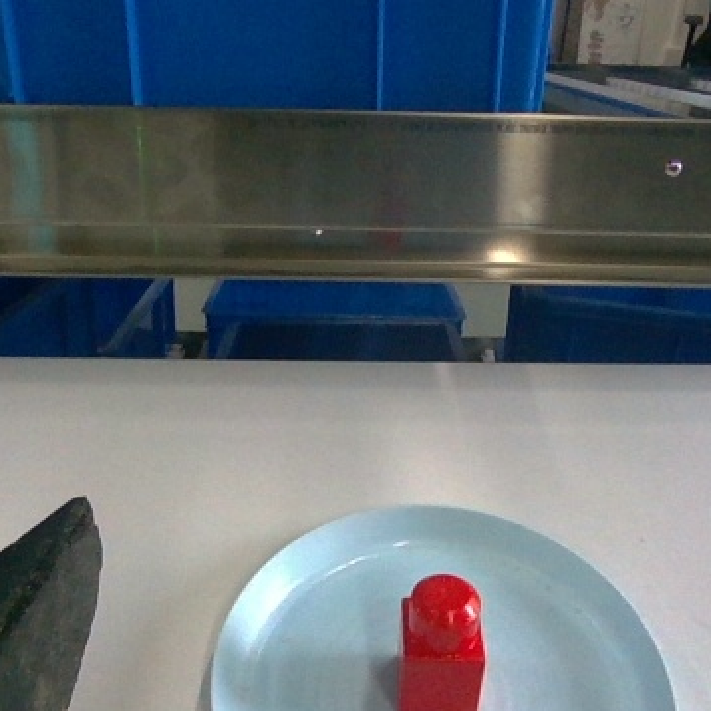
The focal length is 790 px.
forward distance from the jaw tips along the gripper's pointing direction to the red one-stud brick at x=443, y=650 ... 118mm.
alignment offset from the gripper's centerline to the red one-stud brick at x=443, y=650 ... Right by 19mm, down by 170mm.
